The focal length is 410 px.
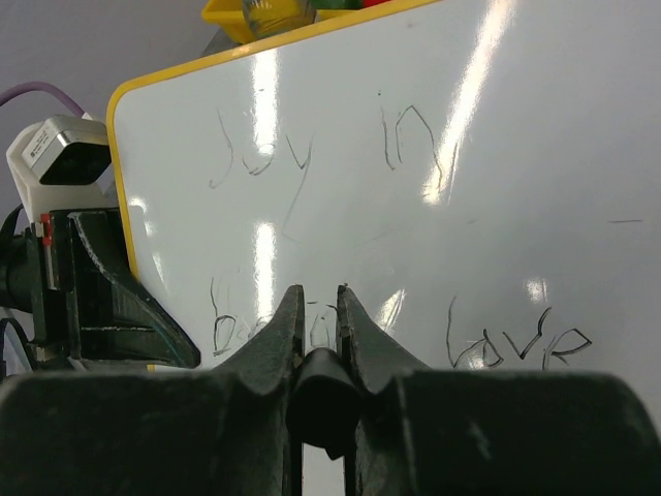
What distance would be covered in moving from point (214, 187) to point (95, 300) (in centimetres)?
11.7

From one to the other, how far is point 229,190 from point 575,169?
6.80 inches

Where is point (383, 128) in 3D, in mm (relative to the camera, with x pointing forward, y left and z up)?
(193, -26, 57)

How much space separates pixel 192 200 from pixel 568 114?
0.199 metres

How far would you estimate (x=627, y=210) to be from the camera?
16.0cm

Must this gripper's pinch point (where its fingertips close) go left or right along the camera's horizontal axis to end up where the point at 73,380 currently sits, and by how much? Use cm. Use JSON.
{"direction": "left", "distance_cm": 2.0}

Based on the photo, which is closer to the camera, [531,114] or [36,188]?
[531,114]

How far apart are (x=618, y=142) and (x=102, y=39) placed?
71.7cm

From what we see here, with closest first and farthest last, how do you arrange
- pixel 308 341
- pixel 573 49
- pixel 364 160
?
pixel 573 49, pixel 364 160, pixel 308 341

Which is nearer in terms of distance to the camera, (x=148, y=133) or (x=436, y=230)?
(x=436, y=230)

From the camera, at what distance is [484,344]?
19.0 cm

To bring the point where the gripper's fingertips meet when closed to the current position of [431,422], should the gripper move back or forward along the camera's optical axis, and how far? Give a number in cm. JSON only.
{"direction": "back", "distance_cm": 11.4}

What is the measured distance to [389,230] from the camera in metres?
0.200

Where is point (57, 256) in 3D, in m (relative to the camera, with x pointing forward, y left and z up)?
(0.251, 0.170, -0.005)

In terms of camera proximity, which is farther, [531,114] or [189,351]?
[189,351]

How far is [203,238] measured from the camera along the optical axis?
0.806 ft

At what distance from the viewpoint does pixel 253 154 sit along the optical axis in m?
0.223

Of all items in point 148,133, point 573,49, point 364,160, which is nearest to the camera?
point 573,49

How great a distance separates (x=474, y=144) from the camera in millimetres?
179

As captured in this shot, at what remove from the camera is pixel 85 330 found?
26.2cm

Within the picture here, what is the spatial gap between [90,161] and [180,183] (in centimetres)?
7.3

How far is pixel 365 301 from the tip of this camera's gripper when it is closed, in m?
0.065

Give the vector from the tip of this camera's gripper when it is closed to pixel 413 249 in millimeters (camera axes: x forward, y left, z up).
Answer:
(47, -43, 18)

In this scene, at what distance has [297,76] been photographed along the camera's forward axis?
8.12 inches

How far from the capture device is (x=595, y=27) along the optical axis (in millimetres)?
155

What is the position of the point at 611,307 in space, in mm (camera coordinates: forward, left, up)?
(167, -118, -25)

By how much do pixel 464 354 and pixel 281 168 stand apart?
0.133 metres
